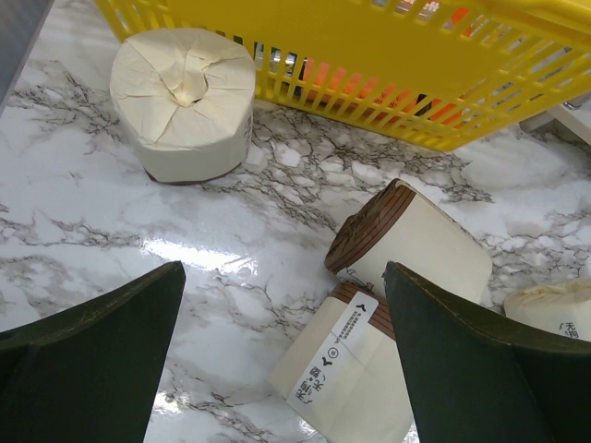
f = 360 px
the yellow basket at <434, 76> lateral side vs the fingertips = Right
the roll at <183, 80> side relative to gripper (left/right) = Left
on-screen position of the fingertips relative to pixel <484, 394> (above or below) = Above
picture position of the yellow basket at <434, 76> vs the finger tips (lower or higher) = Higher
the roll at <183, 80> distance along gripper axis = 19.6 cm
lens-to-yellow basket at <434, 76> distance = 29.2 cm
